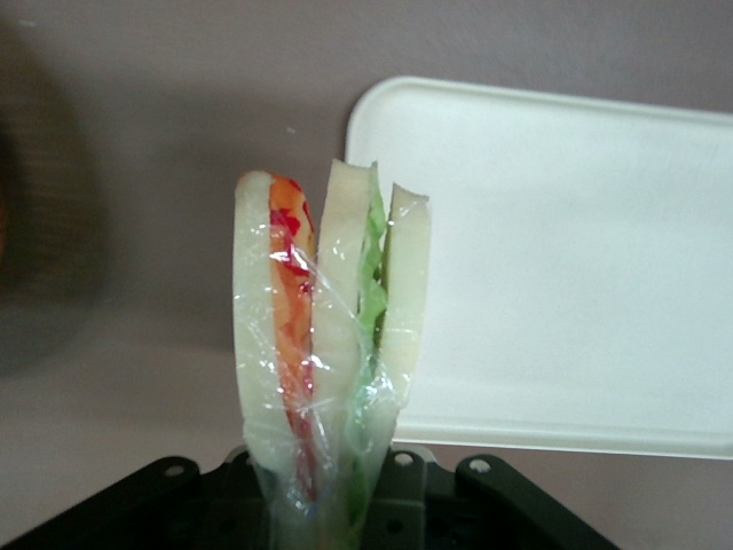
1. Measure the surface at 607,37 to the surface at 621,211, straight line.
0.11 m
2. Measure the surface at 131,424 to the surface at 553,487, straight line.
0.37 m
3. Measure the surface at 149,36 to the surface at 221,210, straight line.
0.10 m
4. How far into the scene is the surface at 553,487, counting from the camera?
0.40 m
